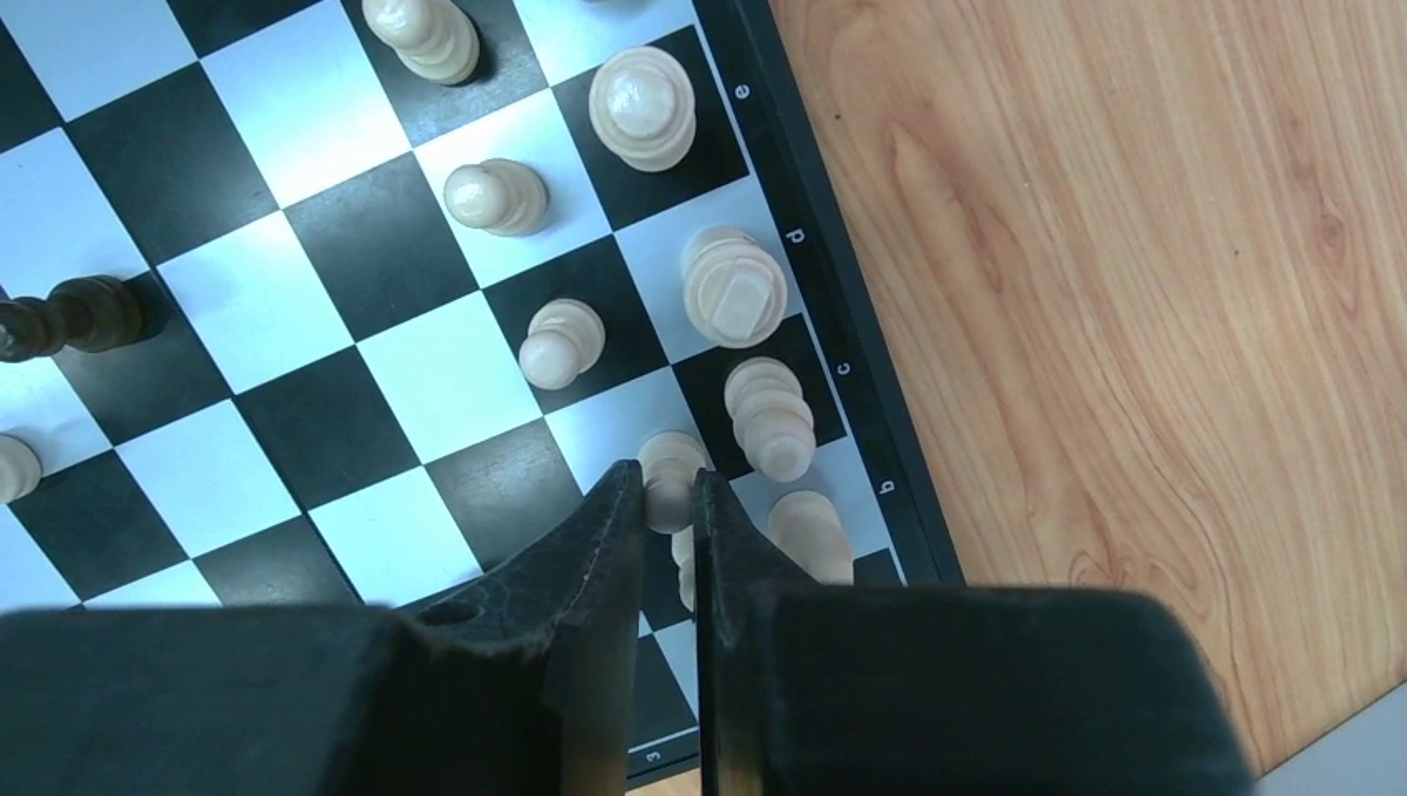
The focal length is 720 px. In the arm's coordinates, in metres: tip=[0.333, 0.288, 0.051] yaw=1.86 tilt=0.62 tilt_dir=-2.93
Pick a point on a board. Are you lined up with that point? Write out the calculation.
Board: at (314, 451)
Going straight down, the gripper lands at: (668, 461)
Offset right in the image ≈ -0.083 m
Offset up in the image ≈ 0.002 m
Image right, in the arm's axes = (cos(yaw), sin(yaw)) = (cos(1.86), sin(1.86)) = (-0.285, 0.958)
Image up, in the arm's axes = (-sin(yaw), cos(yaw)) = (-0.958, -0.285)
Move = offset right · image right + offset up · image up = -0.083 · (-0.285, 0.958) + 0.002 · (-0.958, -0.285) = (0.022, -0.080) m
New position = tip + move = (0.333, 0.288) + (0.022, -0.080) = (0.355, 0.208) m
Distance to move = √(0.022² + (-0.080)²) = 0.083 m
Lined up (within 0.02 m)? 0.083 ≥ 0.02, so no
